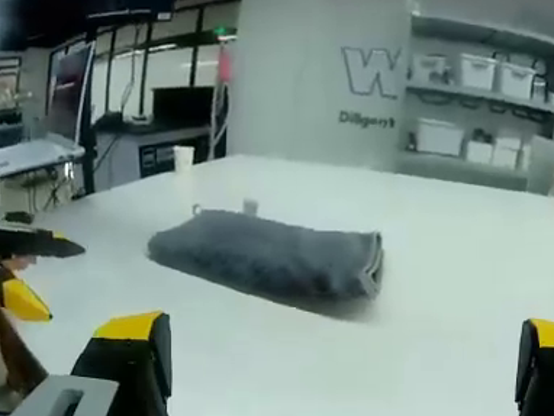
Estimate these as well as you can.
Range to the point at (116, 181) in m? Return JSON.
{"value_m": 2.35}

how far away is the point at (396, 45) from the camera in this shot
Use m. Return JSON.
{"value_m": 2.37}

The point at (155, 51) is how far from the camera in m? Return JSON.
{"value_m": 3.92}

What is the distance between the point at (234, 45) and the point at (396, 45), measured point to point in m? Return JSON.
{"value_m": 1.71}

Is the point at (393, 42) out past 0.98 meters from the camera? Return JSON.
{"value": true}

What is the distance between the camera and the point at (235, 245) in m? Return JSON.
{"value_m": 0.46}

